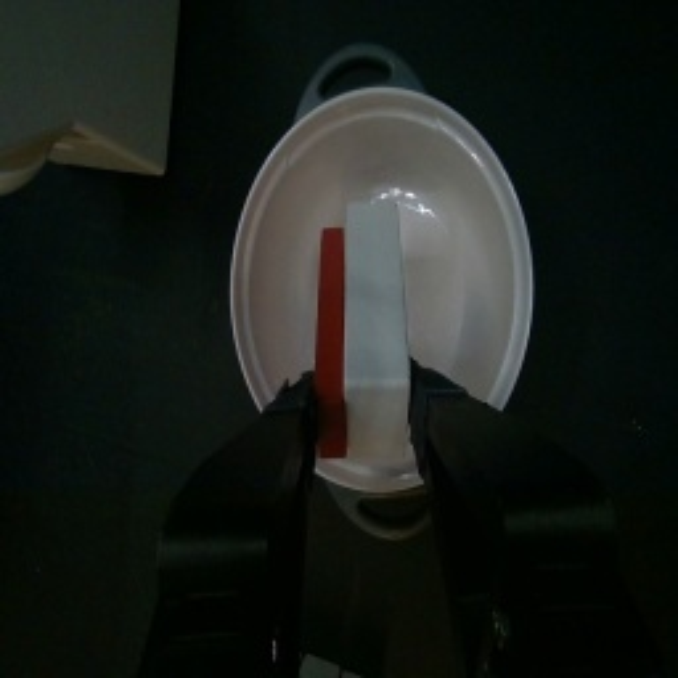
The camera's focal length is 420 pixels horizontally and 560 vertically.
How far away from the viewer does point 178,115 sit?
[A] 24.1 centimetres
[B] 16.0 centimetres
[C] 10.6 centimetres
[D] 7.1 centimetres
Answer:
A
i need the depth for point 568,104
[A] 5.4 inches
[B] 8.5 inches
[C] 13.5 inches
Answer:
B
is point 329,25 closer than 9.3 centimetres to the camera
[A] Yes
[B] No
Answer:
B
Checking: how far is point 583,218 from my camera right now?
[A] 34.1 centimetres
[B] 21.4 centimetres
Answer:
B
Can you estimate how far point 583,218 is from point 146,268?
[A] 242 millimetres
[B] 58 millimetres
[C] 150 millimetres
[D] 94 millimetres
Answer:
A
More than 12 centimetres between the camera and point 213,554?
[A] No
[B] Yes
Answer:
A
